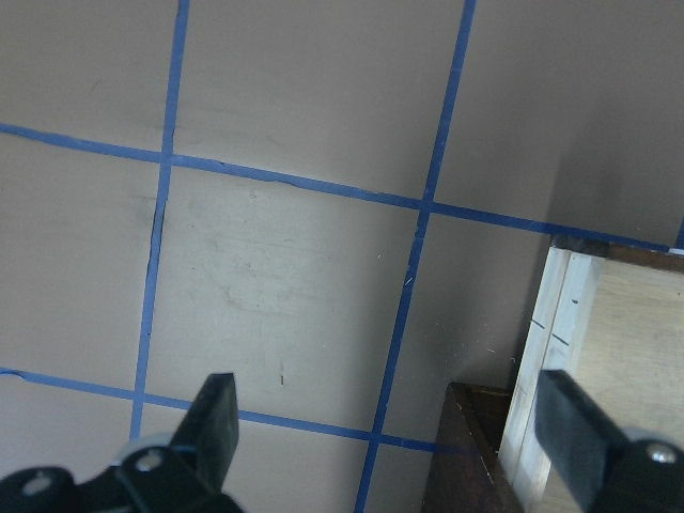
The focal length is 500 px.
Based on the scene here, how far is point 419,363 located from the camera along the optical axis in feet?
1.584

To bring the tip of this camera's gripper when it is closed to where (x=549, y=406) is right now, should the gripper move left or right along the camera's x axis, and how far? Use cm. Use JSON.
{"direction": "right", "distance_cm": 4.2}

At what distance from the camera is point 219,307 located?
0.473 m

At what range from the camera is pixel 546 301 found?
1.136 ft

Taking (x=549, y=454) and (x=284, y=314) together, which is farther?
(x=284, y=314)

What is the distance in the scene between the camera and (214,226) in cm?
45.8

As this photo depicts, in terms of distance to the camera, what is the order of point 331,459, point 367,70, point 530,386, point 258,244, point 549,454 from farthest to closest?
point 331,459 → point 258,244 → point 367,70 → point 530,386 → point 549,454

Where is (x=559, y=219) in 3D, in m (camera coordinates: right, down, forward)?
(0.191, -0.032, 0.456)

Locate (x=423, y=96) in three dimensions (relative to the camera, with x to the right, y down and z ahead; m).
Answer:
(0.064, -0.138, 0.436)

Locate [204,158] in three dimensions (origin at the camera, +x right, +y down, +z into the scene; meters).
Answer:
(-0.131, -0.086, 0.447)

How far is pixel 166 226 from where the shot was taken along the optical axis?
0.458 metres

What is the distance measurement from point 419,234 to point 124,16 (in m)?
0.317

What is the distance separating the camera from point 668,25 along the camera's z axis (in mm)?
425

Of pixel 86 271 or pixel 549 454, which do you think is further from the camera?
pixel 86 271

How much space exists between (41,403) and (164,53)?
357 millimetres

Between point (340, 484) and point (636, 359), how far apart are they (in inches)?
12.06

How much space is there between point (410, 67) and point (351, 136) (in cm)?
7.7

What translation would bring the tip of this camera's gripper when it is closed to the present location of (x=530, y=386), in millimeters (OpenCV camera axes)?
(113, 52, 187)

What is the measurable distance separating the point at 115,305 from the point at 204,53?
0.244 m

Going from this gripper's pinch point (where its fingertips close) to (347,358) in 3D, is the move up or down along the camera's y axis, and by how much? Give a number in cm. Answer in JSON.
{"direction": "down", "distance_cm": 6.1}

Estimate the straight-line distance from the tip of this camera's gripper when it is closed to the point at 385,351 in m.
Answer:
0.327

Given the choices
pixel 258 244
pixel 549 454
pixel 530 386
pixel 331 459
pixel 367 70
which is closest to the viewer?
pixel 549 454

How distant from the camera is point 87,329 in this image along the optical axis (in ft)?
1.566

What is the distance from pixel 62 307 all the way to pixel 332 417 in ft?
0.917

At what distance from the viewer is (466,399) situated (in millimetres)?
457

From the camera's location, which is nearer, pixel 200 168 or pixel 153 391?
pixel 200 168

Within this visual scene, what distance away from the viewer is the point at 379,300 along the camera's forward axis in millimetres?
471
